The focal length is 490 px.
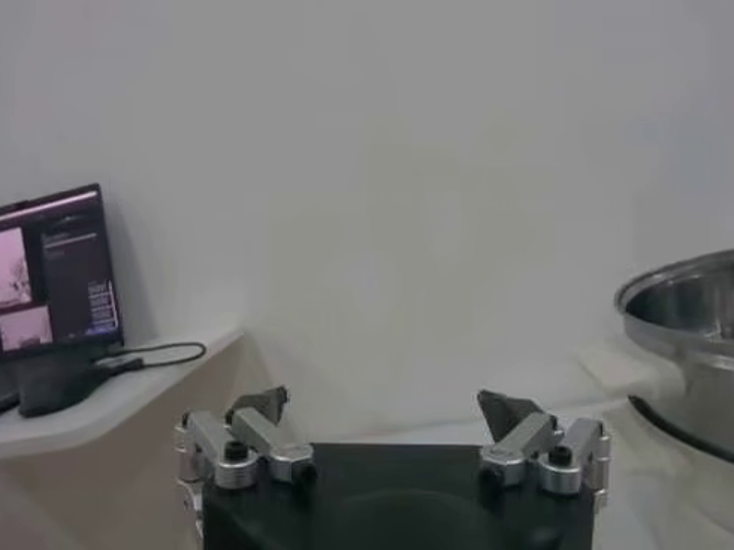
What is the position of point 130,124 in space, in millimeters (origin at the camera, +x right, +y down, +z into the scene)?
(-356, -226, 740)

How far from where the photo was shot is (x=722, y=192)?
61.8 cm

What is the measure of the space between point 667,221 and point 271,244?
0.533 m

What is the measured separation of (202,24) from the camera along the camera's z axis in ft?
2.336

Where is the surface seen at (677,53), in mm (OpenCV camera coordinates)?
(387, -276, 615)

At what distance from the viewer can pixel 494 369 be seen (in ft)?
2.242

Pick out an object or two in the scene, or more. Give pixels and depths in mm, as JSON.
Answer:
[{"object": "laptop", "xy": [20, 277], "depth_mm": 740}]

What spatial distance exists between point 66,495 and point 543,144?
0.916m

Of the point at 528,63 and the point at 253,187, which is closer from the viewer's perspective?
the point at 528,63

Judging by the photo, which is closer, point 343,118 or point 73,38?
point 343,118

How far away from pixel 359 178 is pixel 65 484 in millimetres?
692

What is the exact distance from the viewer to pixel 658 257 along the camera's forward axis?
638mm

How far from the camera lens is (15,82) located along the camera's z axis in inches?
30.09

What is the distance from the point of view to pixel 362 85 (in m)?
0.682

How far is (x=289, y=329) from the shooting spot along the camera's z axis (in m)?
0.725

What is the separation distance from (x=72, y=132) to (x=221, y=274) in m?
0.324

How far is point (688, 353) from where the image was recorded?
283 millimetres
